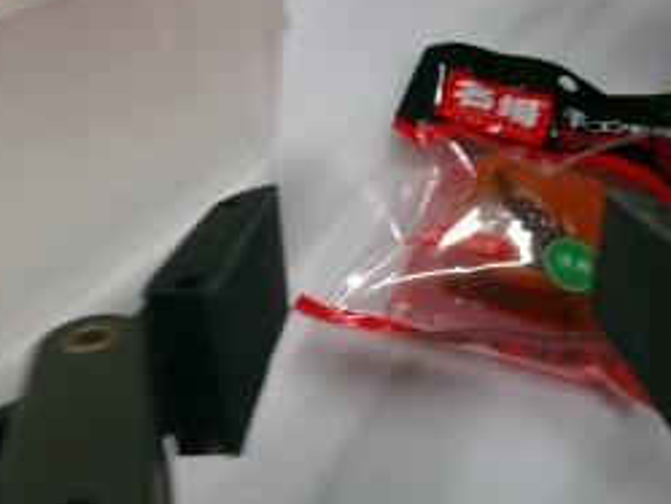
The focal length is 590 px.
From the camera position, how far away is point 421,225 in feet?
0.577

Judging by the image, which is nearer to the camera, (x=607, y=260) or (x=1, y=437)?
(x=1, y=437)

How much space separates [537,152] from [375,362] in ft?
0.307

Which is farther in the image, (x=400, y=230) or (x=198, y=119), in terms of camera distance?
(x=400, y=230)

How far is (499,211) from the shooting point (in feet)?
0.551

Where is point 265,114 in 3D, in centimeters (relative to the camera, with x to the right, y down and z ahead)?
(-2.2, -4.5, 19.3)

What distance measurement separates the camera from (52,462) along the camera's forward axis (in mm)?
60

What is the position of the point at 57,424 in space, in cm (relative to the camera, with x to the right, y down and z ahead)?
(-2.9, 1.8, 6.5)

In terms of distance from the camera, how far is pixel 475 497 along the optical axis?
0.472ft

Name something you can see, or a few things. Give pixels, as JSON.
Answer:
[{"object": "clear plastic container", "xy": [33, 165]}]

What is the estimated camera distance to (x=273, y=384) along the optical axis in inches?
6.42

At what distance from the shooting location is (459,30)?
265 mm

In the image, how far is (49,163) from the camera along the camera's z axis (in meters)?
0.137

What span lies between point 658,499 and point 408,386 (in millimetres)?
71

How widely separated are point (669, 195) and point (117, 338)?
0.583 ft

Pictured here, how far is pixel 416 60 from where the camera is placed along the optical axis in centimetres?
25.1

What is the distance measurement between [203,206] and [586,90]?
15.6 centimetres

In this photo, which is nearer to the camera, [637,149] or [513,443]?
[513,443]
